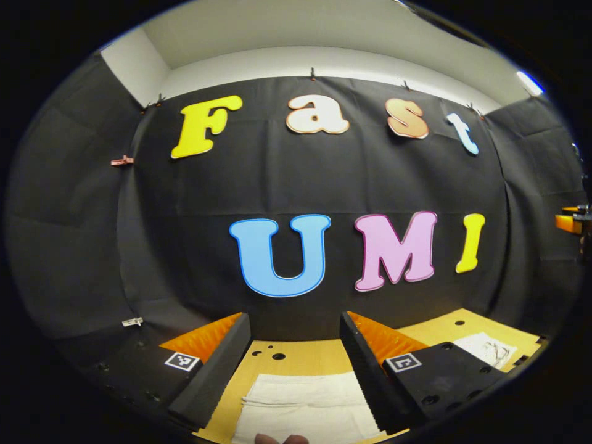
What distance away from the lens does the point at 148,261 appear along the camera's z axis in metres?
0.63

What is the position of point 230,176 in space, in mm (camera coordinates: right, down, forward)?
(-239, -190, 682)

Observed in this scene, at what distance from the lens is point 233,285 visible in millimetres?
680

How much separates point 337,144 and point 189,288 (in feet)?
2.86

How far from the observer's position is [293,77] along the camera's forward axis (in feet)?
2.33

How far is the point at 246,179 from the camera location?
0.69 metres

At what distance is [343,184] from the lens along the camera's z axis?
693mm

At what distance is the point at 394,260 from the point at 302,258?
1.132 ft

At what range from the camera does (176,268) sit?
2.183 ft

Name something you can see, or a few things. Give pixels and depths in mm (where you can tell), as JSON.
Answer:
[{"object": "white trousers", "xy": [305, 408]}, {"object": "counter", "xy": [296, 359], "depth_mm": 621}]

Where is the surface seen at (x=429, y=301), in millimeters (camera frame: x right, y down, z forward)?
(600, 403, 668)

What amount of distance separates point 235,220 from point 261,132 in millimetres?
398

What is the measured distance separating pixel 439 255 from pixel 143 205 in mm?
1281

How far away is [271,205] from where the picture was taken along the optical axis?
2.228ft

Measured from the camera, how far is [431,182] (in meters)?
0.63
